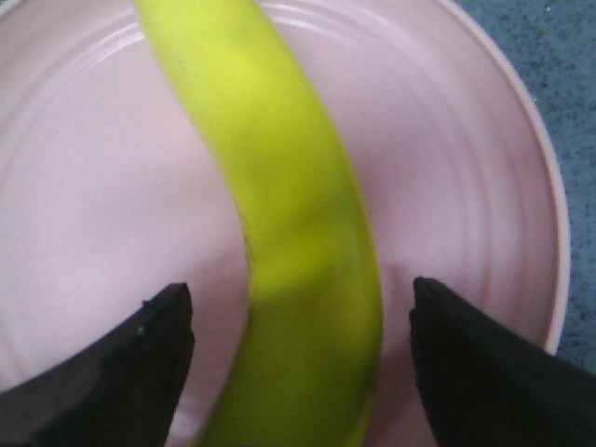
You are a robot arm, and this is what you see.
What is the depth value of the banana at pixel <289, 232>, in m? 0.141 m
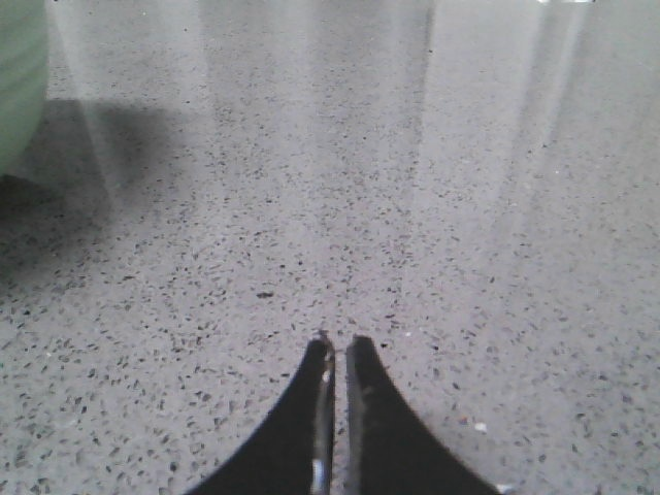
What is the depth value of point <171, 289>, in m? 0.195 m
